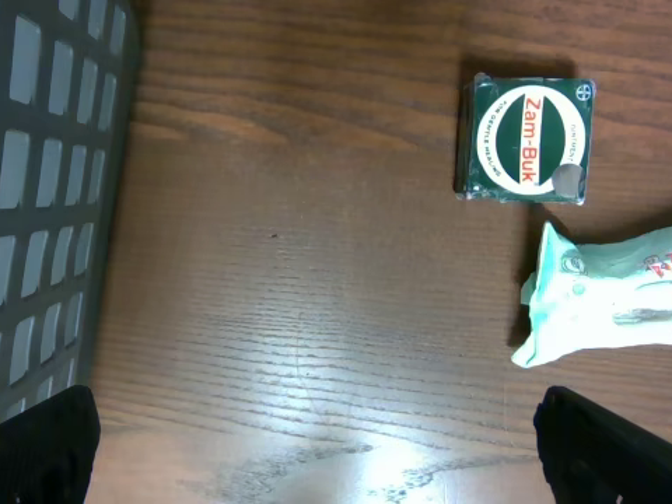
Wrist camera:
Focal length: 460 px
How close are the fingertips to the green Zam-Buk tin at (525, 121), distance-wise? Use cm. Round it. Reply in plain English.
The straight-line distance between the gripper tips and the green Zam-Buk tin at (525, 121) is 20 cm.
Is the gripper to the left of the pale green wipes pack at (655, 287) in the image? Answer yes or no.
yes
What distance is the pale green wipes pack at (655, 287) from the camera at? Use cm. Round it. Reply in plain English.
From the lens, the pale green wipes pack at (655, 287) is about 22 cm away.
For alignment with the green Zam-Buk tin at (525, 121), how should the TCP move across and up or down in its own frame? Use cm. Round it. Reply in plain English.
The sideways and vertical offset from the gripper's axis to the green Zam-Buk tin at (525, 121) is 11 cm right and 3 cm up.
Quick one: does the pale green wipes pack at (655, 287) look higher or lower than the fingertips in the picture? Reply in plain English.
The pale green wipes pack at (655, 287) is higher in the picture.
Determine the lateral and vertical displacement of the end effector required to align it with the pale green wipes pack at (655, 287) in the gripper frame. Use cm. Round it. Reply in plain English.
In the gripper's frame, pointing the fingers straight at the pale green wipes pack at (655, 287) calls for a shift of 17 cm right and 4 cm down.
